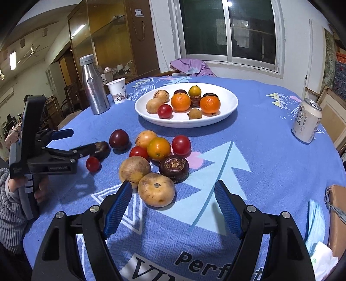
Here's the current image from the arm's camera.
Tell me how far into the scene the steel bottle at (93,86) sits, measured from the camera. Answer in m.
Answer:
Roughly 0.350 metres from the viewpoint.
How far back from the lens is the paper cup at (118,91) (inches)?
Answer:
That's 16.5 inches.
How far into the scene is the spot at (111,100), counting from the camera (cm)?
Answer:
Approximately 49.1 centimetres.
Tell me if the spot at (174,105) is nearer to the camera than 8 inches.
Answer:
nope
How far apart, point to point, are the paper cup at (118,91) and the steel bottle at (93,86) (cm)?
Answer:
Just about 9.5 centimetres.
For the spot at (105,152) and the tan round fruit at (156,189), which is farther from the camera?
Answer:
The spot at (105,152), it's more distant.
